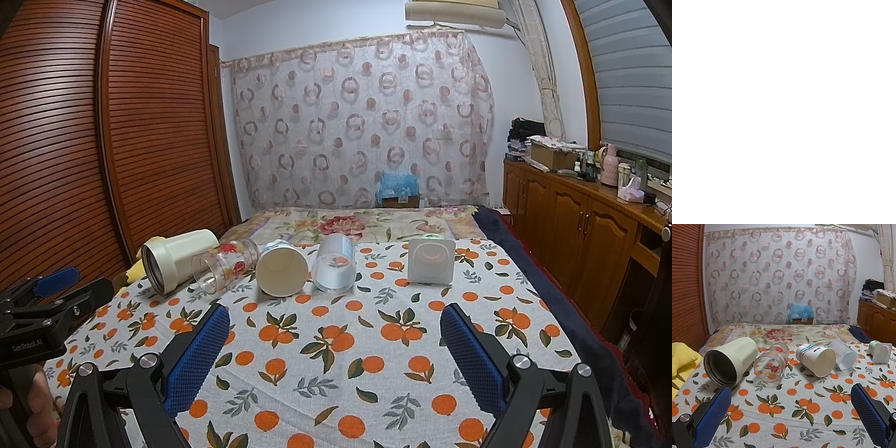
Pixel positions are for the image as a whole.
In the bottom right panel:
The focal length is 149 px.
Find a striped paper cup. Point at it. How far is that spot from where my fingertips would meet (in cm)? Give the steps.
Where the fingertips would meet: pixel (791, 382), depth: about 13.1 cm
Striped paper cup: pixel (817, 360), depth: about 31.8 cm
Ahead = object depth - fingertip depth = 31.8 - 13.1 = 18.7 cm
Right of the fingertips: about 5.6 cm
Down from the fingertips: about 0.0 cm
Straight-line distance = sqrt(ahead^2 + right^2 + down^2) = sqrt(18.7^2 + 5.6^2 + 0.0^2) = 19.5 cm
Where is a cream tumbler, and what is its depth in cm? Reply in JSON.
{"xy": [731, 363], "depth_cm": 26.7}
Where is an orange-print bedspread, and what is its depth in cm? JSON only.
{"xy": [791, 421], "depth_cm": 22.7}
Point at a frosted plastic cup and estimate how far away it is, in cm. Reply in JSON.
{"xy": [843, 357], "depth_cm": 35.4}
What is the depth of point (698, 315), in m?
1.099
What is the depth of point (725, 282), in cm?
195.7
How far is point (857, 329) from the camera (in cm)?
149.3
